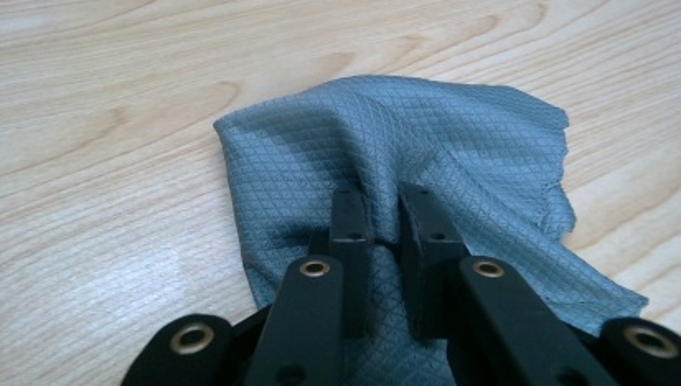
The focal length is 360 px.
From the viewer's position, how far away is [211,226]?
11.3 cm

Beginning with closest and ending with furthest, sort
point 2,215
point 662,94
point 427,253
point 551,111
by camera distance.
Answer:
1. point 427,253
2. point 2,215
3. point 551,111
4. point 662,94

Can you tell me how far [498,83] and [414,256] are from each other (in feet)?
0.380

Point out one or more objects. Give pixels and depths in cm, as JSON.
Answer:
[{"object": "cloth", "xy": [391, 134], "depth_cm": 9.9}]

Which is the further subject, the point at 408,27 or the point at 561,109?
the point at 408,27

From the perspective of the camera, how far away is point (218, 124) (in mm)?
108

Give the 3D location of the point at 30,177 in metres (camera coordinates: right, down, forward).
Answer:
(-0.099, -0.005, 0.115)

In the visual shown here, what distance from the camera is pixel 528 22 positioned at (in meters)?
0.182

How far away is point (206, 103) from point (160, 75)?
2.4 centimetres

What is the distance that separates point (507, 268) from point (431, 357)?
0.091ft

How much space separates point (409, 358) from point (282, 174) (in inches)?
2.19

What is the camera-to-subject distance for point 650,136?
15.3 centimetres

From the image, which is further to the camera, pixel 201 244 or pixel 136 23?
pixel 136 23

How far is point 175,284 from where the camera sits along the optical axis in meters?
0.104

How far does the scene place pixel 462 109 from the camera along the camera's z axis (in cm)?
10.9

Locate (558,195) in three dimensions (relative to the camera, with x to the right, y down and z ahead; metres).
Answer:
(0.069, 0.001, 0.112)

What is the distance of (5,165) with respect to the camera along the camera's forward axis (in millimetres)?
116

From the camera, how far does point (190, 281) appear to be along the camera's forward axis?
0.344ft
